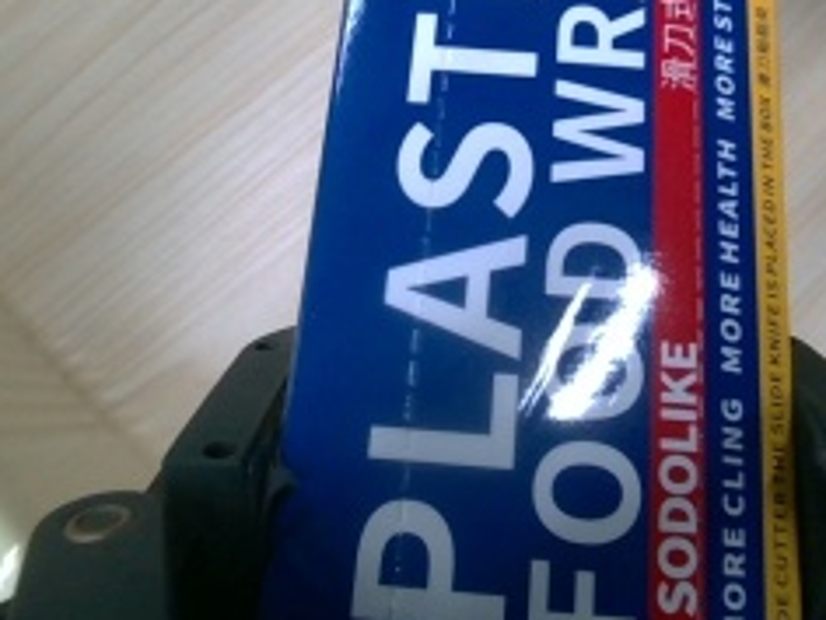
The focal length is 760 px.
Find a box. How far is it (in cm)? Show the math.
Position in the image: (533, 583)
Edge pixels: (299, 329), (785, 329)
Size in pixels = 785 - 299 = 486 px
Actual size ~ 5.4 cm
Depth = focal length * actual size / size in pixels = 760 * 5.4 / 486 = 8.4 cm
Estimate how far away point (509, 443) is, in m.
0.08
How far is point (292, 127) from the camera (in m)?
0.30
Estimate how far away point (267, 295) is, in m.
0.30
